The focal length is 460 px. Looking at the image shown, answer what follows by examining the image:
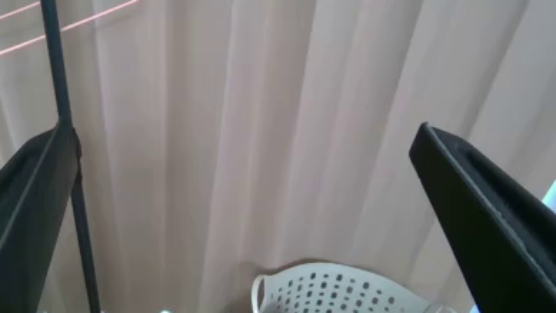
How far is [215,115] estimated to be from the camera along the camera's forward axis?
2.954 feet

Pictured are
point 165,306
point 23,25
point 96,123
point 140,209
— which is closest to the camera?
point 23,25

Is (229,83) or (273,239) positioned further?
(273,239)

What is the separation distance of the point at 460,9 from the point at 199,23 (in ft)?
1.478

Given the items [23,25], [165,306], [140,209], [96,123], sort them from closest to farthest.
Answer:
[23,25], [96,123], [140,209], [165,306]

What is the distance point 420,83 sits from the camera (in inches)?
36.70

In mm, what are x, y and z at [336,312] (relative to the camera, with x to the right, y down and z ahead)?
(160, 436, 1320)

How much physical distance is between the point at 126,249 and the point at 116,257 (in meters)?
0.047

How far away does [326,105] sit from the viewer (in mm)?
933

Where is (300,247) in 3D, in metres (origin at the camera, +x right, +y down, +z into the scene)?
(0.055, 0.233, 1.194)

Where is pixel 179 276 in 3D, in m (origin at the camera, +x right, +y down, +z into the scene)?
(-0.269, 0.329, 1.235)

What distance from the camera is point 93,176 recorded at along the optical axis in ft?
3.160

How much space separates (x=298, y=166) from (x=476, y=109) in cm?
37.0

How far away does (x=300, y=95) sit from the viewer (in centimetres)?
90.4

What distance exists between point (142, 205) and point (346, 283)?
58.6cm

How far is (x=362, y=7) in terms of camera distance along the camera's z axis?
82.2cm

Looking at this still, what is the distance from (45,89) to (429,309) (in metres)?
0.980

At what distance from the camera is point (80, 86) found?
83.0cm

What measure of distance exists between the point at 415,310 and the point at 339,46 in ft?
2.268

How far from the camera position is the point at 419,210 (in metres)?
1.154

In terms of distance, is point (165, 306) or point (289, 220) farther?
point (165, 306)

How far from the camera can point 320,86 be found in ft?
2.962
